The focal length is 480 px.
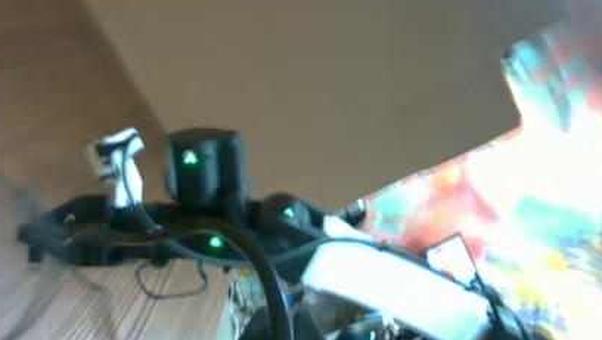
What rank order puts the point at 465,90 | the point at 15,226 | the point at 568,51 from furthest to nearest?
1. the point at 568,51
2. the point at 465,90
3. the point at 15,226

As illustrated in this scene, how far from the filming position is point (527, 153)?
2.49 metres

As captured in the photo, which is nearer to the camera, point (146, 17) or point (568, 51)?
point (146, 17)

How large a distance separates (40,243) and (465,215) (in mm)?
2441

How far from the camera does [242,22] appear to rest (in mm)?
872

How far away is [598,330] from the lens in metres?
2.68

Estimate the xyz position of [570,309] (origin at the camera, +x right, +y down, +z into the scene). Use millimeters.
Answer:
(1478, 765, 2665)

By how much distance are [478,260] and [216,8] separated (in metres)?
2.27

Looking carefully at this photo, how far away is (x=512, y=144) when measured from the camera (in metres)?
2.48

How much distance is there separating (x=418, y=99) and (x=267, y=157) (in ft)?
1.04

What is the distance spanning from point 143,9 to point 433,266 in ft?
2.31

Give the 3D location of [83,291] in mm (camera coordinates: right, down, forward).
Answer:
(-271, 151, 590)

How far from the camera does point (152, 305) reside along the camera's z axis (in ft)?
2.32

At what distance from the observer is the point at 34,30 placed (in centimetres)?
71.2

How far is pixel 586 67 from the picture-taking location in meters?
2.32

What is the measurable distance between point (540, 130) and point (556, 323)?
3.588ft

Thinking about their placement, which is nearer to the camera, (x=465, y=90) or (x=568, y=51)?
(x=465, y=90)

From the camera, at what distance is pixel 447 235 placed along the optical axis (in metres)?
2.64

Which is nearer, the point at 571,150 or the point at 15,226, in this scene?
the point at 15,226

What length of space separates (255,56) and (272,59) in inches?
1.23

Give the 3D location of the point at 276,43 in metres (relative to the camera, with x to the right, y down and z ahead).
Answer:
(-0.046, -0.234, 0.884)

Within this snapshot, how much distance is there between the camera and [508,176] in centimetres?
253.1

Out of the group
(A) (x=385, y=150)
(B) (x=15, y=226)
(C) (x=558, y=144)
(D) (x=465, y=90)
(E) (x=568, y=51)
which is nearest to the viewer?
(B) (x=15, y=226)
